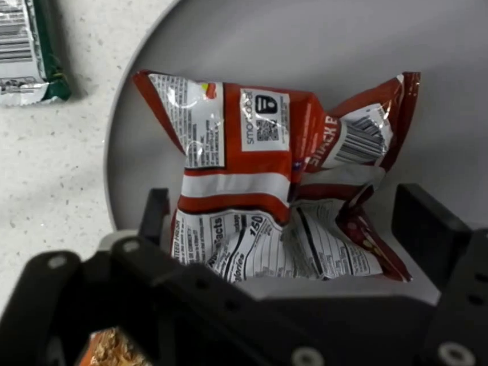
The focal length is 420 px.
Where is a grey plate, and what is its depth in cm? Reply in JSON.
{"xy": [312, 22], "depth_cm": 23.4}
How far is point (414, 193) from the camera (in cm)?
14.5
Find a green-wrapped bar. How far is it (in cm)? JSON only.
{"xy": [20, 78], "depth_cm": 21.4}
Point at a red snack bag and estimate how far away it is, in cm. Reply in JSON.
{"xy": [261, 205], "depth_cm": 19.8}
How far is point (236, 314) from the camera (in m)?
0.08
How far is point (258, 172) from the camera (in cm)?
19.3
